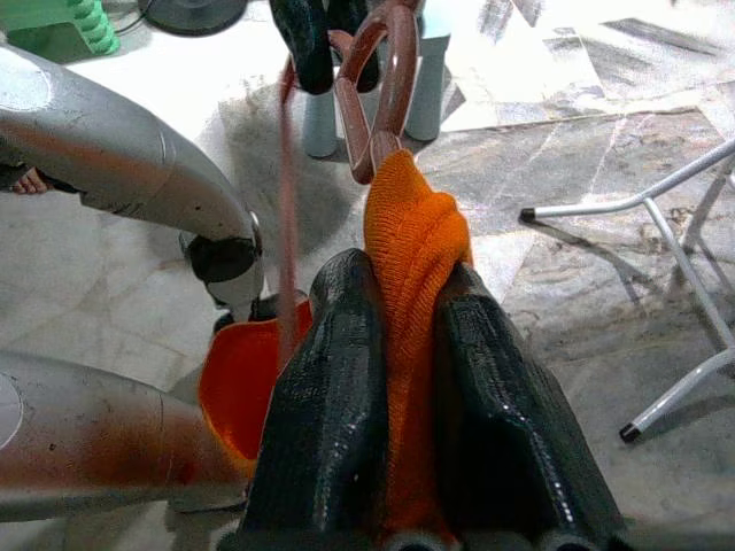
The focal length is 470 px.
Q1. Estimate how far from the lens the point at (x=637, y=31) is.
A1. Approximately 1322mm

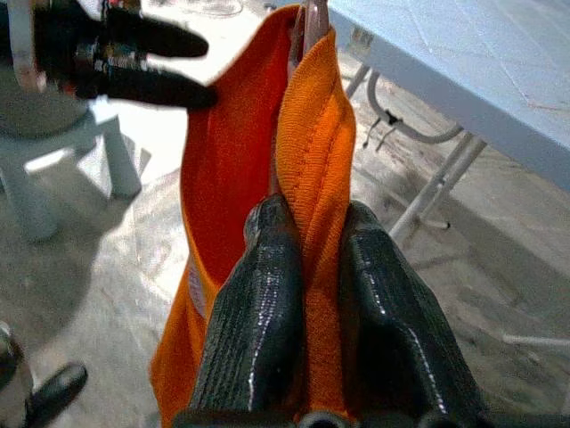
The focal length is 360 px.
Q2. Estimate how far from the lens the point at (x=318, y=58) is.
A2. Approximately 91mm

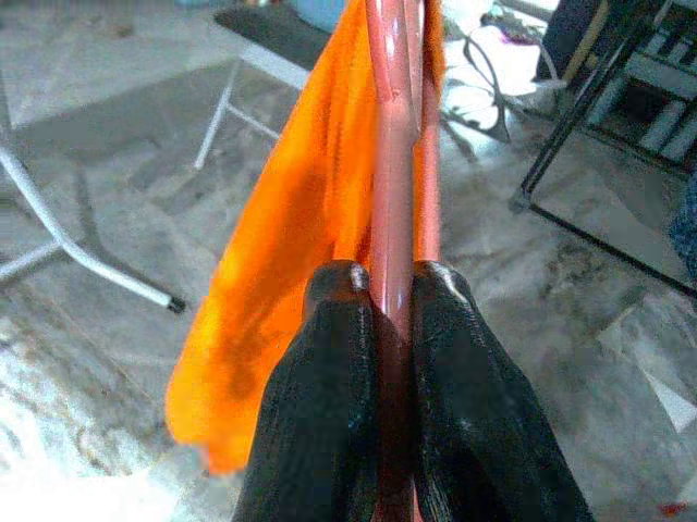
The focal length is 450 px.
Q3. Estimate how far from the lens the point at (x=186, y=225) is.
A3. Approximately 1037mm

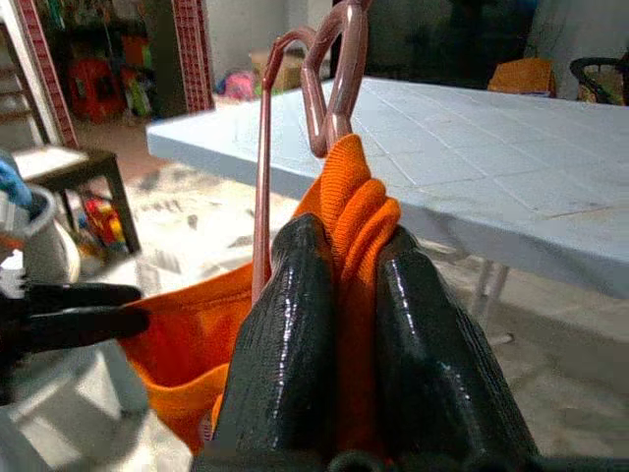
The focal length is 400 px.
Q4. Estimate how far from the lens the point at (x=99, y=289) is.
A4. Approximately 290mm

